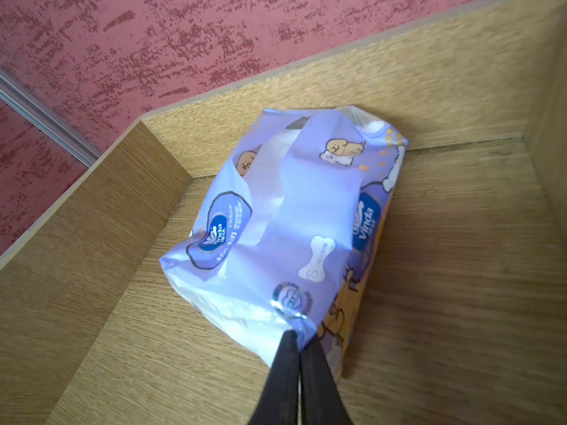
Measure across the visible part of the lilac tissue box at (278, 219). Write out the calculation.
Actual size ≈ 13.7 cm
Opposite edges: (240, 344), (313, 109)
Size in the image = √((313 - 240)² + (344 - 109)²) = 246 px
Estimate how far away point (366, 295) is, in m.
0.14
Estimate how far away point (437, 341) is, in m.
0.11
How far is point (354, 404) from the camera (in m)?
0.11
